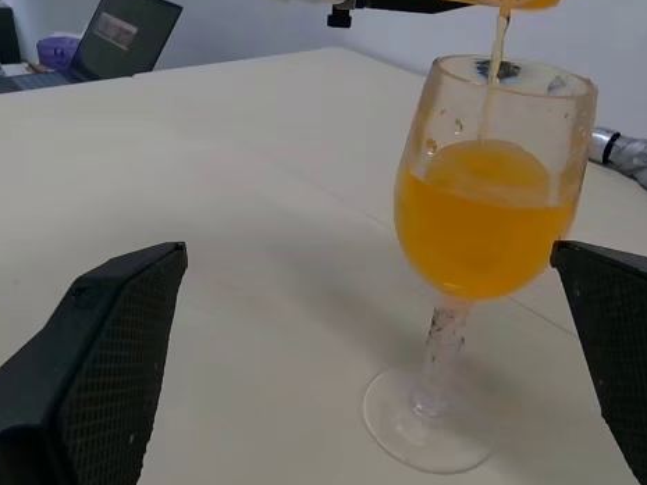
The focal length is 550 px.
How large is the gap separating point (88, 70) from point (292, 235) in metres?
0.80

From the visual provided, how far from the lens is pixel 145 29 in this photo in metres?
0.92

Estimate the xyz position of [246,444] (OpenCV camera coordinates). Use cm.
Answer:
(-3.5, 9.1, 25.4)

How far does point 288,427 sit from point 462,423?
0.09m

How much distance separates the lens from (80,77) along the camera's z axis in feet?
3.32

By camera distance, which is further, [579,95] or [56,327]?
[579,95]

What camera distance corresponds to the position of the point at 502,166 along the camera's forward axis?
0.18 m

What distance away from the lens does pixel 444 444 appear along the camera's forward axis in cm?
26.4

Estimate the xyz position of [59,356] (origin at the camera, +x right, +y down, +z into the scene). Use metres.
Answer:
(-0.031, 0.013, 0.065)

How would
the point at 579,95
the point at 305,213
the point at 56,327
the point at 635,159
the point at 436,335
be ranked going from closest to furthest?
the point at 56,327 → the point at 579,95 → the point at 436,335 → the point at 305,213 → the point at 635,159

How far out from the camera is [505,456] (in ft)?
0.86

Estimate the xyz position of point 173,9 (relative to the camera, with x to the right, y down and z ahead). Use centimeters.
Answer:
(-25.0, -38.8, 88.3)

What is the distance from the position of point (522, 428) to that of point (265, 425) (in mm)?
126

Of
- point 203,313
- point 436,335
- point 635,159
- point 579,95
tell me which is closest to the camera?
point 579,95

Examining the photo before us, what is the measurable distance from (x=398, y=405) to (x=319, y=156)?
305 millimetres

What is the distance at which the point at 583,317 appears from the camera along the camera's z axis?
0.10 m

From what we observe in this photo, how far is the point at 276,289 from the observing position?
35.1 centimetres

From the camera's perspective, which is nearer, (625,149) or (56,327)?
(56,327)

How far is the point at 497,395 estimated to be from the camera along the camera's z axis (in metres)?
0.29

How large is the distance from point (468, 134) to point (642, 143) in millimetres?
456

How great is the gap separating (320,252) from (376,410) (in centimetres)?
14.0

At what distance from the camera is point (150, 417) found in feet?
0.28

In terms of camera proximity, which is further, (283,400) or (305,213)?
(305,213)
